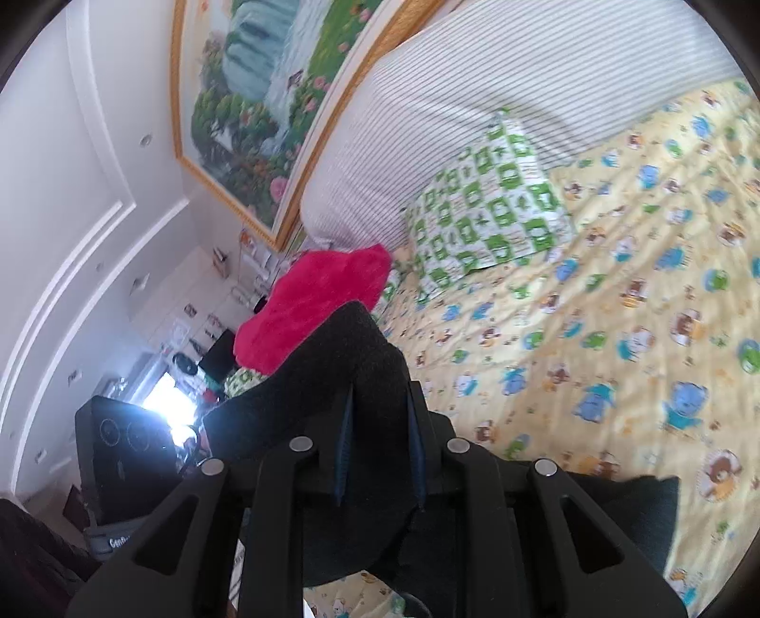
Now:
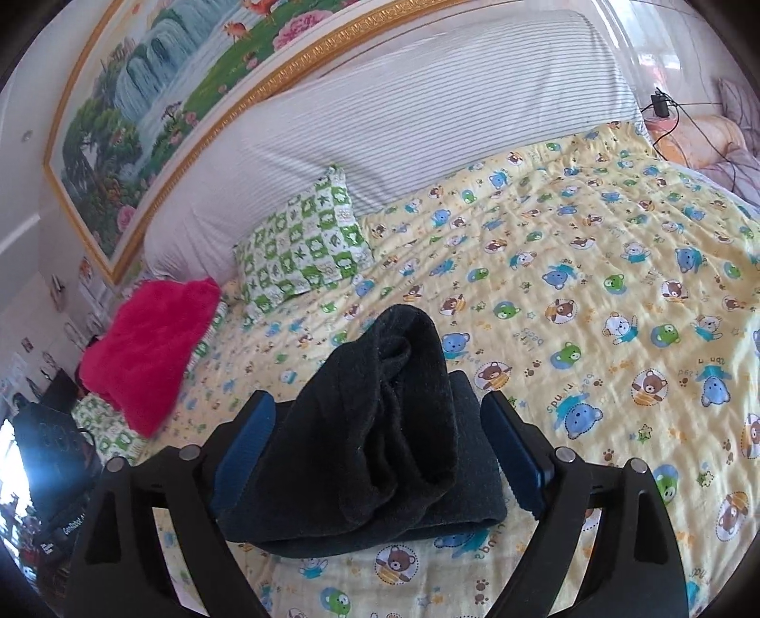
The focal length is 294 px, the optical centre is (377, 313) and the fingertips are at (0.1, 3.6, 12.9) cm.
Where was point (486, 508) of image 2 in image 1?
out of view
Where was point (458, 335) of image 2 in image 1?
[693, 387]
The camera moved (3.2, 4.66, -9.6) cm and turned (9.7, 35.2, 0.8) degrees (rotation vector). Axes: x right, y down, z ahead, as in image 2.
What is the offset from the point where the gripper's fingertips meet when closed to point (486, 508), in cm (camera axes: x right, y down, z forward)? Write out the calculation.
In image 1: out of view, so can't triangulate
Depth by eye ≈ 11.9 cm
Right of the camera ≈ 5.6 cm
Down from the camera ≈ 10.0 cm
Offset = (right, down, depth) - fingertips = (5.6, 10.0, 11.9) - (0.1, 3.6, 12.9) = (5.5, 6.4, -1.0) cm
Between the fingers? no
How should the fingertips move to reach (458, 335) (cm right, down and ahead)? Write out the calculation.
In image 1: (693, 387)
Lens distortion: too large to triangulate
Depth by eye ≈ 27.5 cm
Right of the camera ≈ 7.8 cm
Down from the camera ≈ 2.1 cm
Offset = (right, down, depth) - fingertips = (7.8, 2.1, 27.5) - (0.1, 3.6, 12.9) = (7.7, -1.5, 14.6) cm
Between the fingers? no
